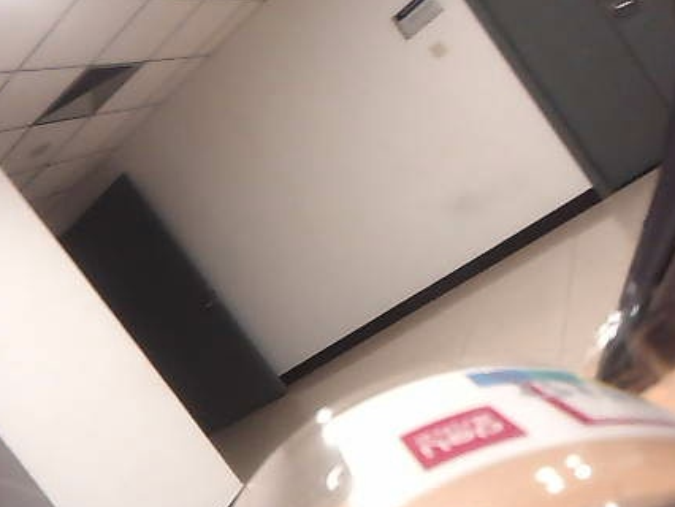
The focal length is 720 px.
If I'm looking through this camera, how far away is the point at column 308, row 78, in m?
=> approximately 4.923 m
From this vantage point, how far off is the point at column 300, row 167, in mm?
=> approximately 5047 mm
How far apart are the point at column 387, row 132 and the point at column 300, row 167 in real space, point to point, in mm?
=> approximately 653 mm
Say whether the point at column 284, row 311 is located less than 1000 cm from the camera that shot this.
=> yep
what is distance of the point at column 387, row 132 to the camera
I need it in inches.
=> approximately 190.9 in
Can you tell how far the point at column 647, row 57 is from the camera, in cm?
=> approximately 437.3 cm
